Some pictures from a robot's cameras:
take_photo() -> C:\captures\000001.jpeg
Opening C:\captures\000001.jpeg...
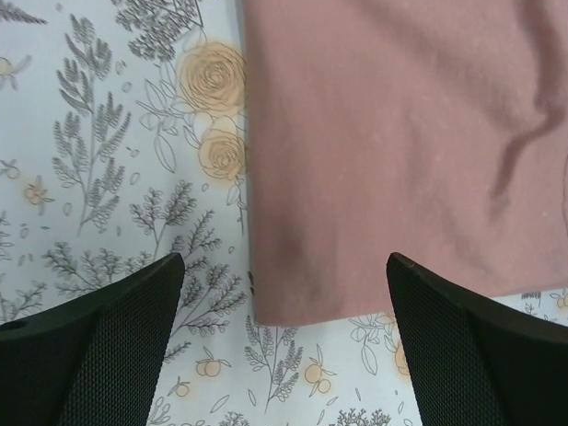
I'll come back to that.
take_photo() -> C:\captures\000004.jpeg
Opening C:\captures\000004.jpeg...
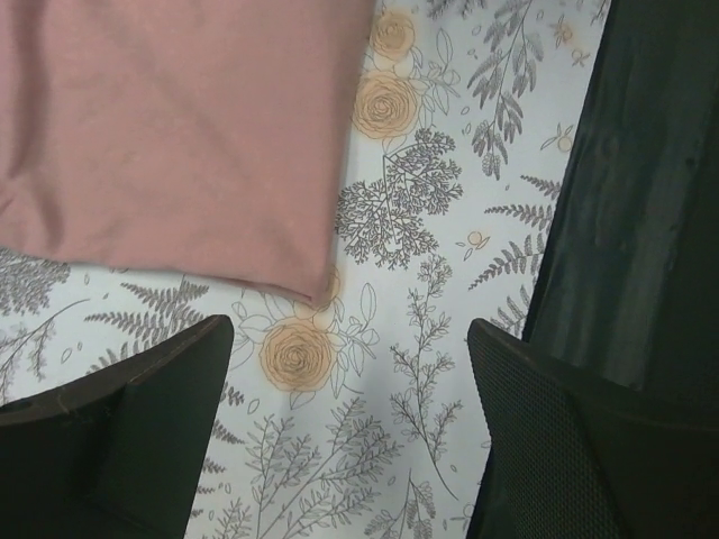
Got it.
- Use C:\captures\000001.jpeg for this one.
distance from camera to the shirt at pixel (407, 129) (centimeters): 20.5
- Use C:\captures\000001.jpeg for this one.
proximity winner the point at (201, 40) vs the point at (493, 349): point at (493, 349)
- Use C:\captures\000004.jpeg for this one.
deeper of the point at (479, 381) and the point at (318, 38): point at (318, 38)
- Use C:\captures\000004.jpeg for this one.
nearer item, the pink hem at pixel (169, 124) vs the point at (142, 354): point at (142, 354)
